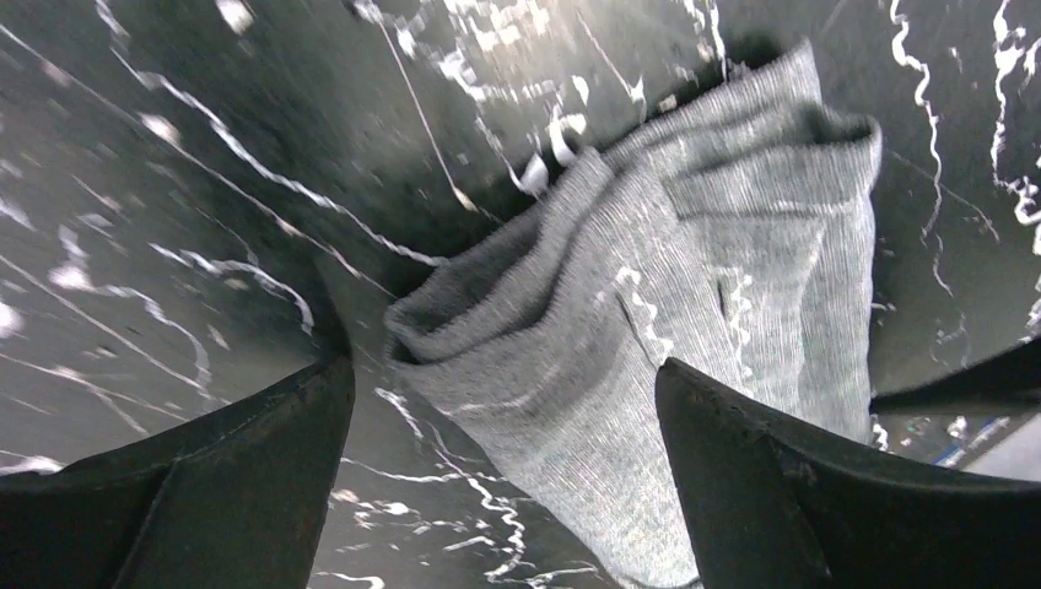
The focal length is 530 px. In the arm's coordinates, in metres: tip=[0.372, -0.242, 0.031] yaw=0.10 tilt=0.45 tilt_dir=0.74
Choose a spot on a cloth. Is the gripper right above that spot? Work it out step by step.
Cloth: at (688, 252)
Going straight down, the gripper lands at: (502, 362)
Gap right in the picture ~ 0.059 m
Gap up in the picture ~ 0.022 m
Picture right, in the arm's axes = (cos(yaw), sin(yaw)) = (cos(0.10), sin(0.10)) = (0.995, 0.100)
Picture up, in the arm's axes = (-sin(yaw), cos(yaw)) = (-0.100, 0.995)
Move = gap right * picture right + gap up * picture up = 0.059 * (0.995, 0.100) + 0.022 * (-0.100, 0.995) = (0.057, 0.028) m
Goal = tip + move = (0.372, -0.242) + (0.057, 0.028) = (0.429, -0.214) m
Length of the move = sqrt(0.057**2 + 0.028**2) = 0.064 m
Lined up (within 0.02 m)? 0.064 >= 0.02, so no
